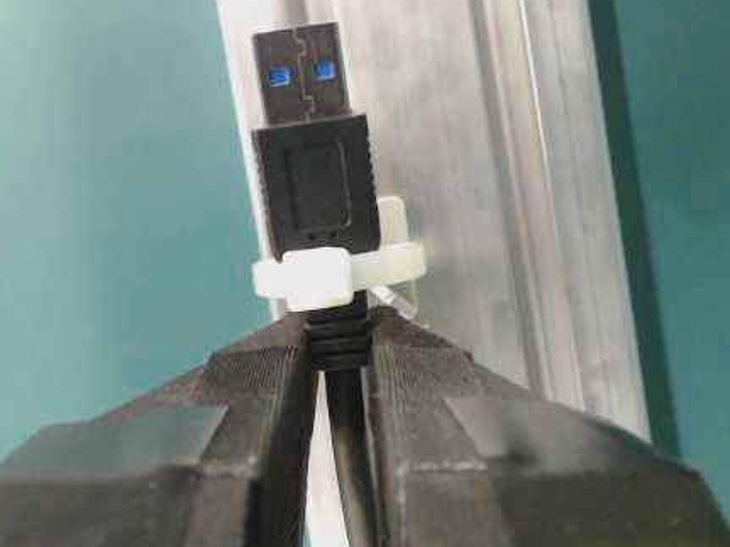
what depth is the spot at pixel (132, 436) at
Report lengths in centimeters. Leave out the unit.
9.8
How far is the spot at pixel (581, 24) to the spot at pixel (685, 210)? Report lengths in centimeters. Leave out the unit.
4.4
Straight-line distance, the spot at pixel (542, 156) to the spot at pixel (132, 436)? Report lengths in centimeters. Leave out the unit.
10.7
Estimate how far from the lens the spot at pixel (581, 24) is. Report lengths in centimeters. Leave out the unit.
18.6
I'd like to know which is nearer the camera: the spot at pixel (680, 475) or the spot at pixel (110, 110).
spot at pixel (680, 475)
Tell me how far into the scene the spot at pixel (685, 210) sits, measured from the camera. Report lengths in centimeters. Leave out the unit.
20.8
